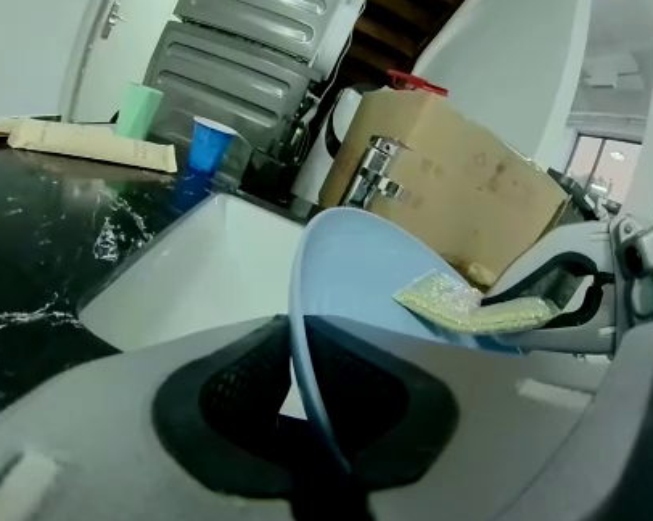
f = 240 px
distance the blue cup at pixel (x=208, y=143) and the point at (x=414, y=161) 38 cm.
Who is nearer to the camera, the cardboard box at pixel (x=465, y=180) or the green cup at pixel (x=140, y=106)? The green cup.
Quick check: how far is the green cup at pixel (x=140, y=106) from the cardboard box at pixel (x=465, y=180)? 63 cm.
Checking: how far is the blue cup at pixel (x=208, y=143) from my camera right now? 31 cm.
